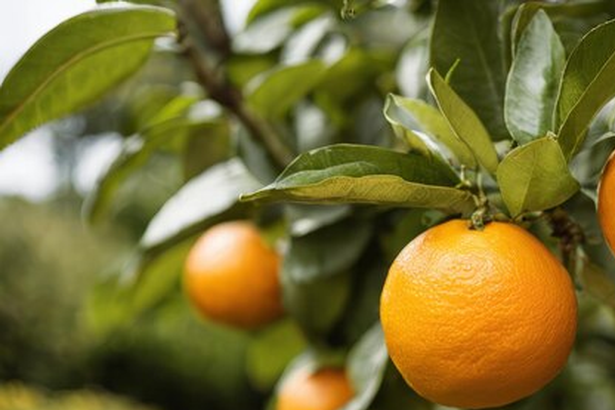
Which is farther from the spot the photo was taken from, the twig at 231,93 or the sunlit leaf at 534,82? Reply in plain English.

The twig, I'd say.

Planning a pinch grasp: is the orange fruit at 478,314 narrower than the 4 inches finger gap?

Yep.

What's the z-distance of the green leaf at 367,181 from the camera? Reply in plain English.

19.6 inches, roughly.

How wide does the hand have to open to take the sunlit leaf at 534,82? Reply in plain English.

I'd put it at 0.8 inches.

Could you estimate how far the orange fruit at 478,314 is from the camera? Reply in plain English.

It's roughly 19.7 inches from the lens.

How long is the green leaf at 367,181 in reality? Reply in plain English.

Estimated 3.4 inches.

